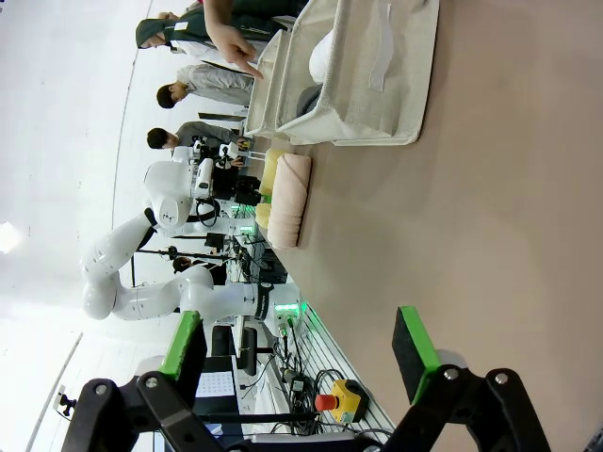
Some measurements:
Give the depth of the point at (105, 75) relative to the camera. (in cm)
It's about 405.3 cm away.
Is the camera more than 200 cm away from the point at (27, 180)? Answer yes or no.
yes
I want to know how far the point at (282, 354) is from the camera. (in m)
1.273 m or so.
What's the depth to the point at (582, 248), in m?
Approximately 0.179 m.
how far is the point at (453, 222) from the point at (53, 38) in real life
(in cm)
Best guess: 584.9 cm.
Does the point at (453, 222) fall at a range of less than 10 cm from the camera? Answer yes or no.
no
